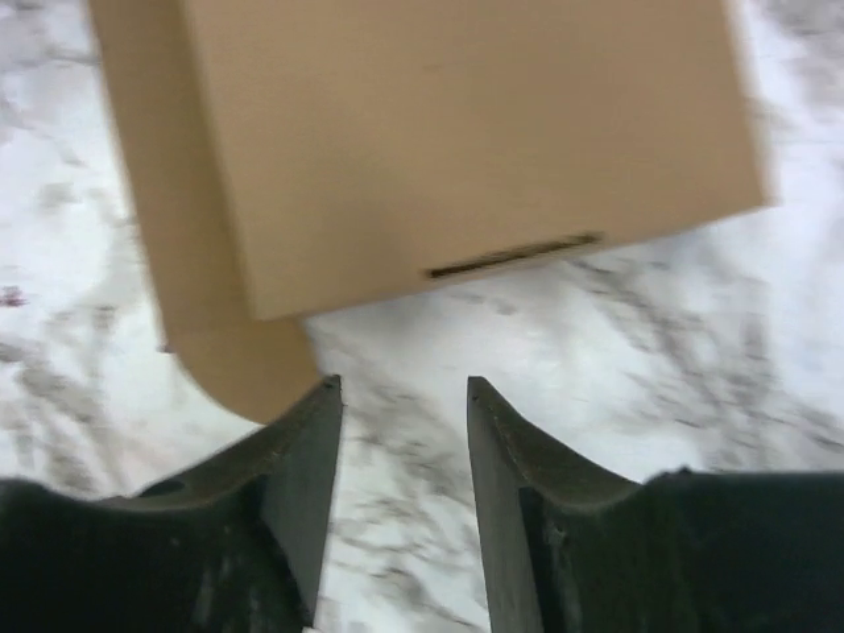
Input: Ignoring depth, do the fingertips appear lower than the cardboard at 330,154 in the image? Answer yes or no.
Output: yes
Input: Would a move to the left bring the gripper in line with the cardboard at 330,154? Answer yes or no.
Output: yes
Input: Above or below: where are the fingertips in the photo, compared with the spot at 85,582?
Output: above
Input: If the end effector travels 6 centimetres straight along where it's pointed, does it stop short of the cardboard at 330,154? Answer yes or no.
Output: yes
